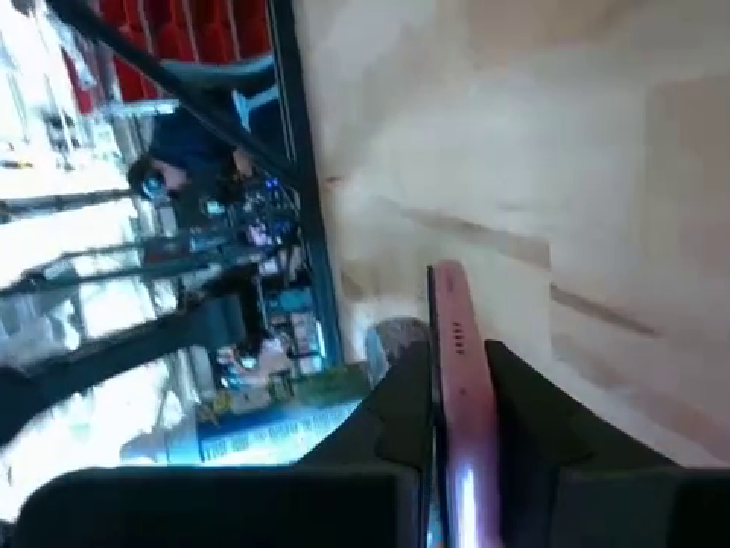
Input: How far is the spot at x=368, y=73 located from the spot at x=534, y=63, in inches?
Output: 6.4 inches
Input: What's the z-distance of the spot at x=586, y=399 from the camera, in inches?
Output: 5.9 inches
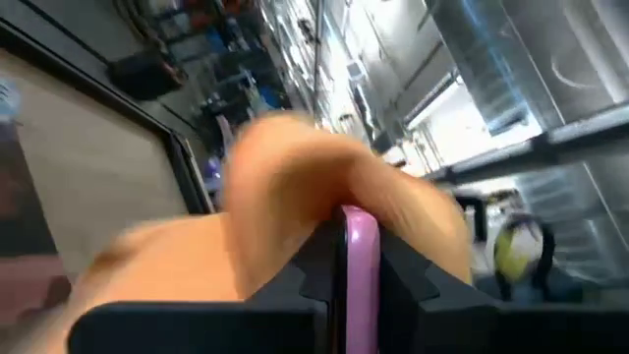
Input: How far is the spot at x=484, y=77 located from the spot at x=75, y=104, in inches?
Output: 114.2 inches
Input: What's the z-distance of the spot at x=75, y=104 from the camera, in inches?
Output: 15.5 inches
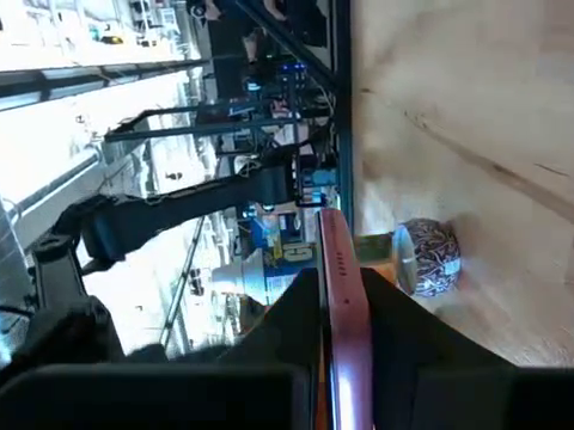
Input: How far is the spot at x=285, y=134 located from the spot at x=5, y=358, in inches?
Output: 94.6 inches
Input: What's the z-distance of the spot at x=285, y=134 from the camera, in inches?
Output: 89.9 inches
